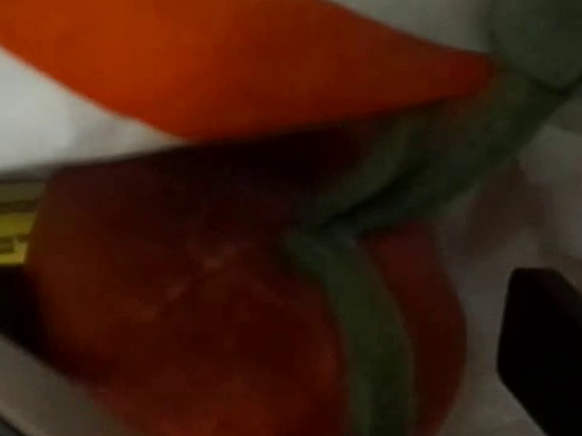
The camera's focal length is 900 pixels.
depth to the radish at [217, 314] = 140 mm
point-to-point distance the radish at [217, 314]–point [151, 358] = 12 mm
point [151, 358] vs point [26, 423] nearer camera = point [26, 423]
